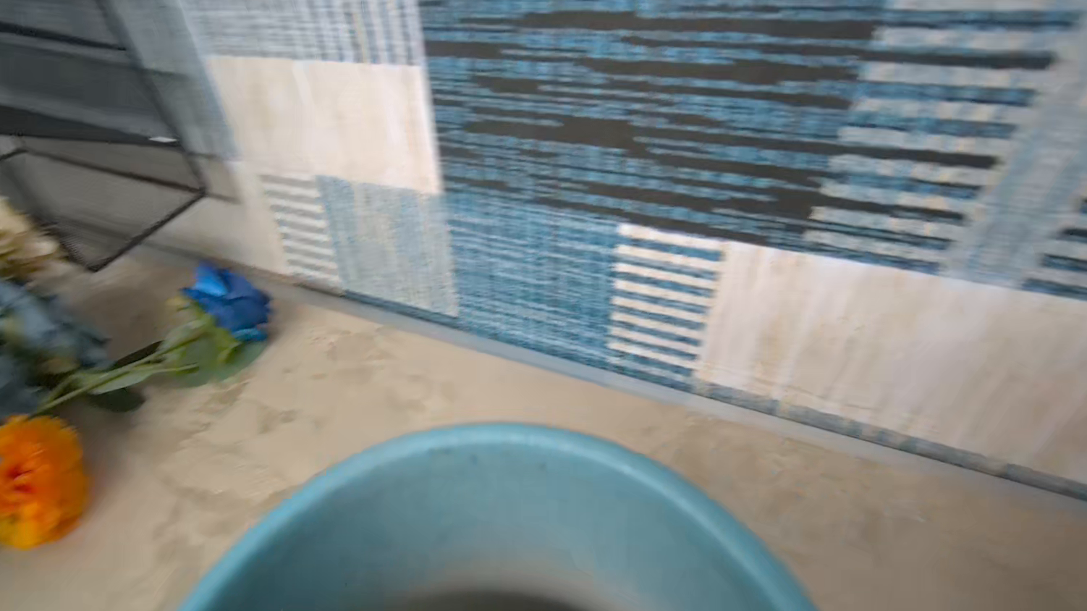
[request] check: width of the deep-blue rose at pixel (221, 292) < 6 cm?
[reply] Yes
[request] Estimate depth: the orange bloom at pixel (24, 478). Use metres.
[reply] In camera coordinates, the orange bloom at pixel (24, 478) has a depth of 0.288 m.
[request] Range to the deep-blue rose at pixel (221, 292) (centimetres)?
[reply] The distance between the lens and the deep-blue rose at pixel (221, 292) is 37.9 cm.
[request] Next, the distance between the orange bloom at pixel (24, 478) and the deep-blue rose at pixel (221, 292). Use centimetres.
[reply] The distance from the orange bloom at pixel (24, 478) to the deep-blue rose at pixel (221, 292) is 15.8 cm.
